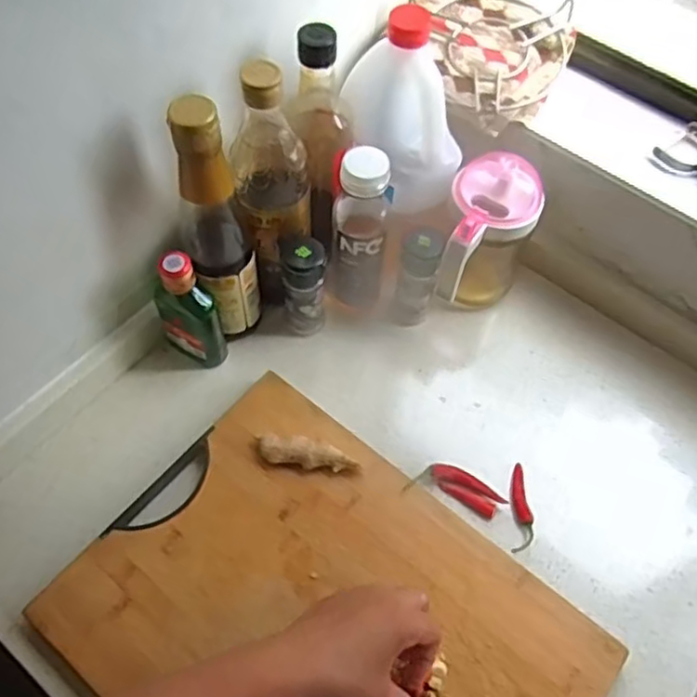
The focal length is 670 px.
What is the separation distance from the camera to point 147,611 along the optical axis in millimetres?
514

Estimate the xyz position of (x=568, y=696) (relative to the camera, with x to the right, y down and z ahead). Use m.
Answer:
(0.162, 0.256, 0.495)

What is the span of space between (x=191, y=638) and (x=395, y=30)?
506mm

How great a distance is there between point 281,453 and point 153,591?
144 millimetres

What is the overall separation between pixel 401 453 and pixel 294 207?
0.238 meters

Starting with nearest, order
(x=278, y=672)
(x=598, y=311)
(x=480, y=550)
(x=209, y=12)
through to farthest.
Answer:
(x=278, y=672) < (x=480, y=550) < (x=209, y=12) < (x=598, y=311)

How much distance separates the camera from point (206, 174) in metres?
0.490

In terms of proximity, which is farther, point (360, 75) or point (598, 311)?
point (598, 311)

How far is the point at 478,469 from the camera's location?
0.598m

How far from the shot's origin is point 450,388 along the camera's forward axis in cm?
64.3

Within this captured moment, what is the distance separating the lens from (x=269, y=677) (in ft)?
1.265

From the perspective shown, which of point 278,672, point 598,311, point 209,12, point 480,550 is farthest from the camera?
point 598,311

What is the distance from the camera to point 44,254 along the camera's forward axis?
0.536 m

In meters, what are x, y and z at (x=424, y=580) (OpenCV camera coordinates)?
(0.060, 0.184, 0.532)

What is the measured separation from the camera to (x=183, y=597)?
0.521 m

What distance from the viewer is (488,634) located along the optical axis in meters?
0.514

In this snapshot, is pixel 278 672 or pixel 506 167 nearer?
pixel 278 672

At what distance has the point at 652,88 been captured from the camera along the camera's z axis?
2.107 feet

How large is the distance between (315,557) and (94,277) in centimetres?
29.7

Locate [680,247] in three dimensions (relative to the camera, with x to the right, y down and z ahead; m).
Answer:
(0.306, -0.093, 0.614)

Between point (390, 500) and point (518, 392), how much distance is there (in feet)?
0.572

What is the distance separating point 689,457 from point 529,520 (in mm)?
175
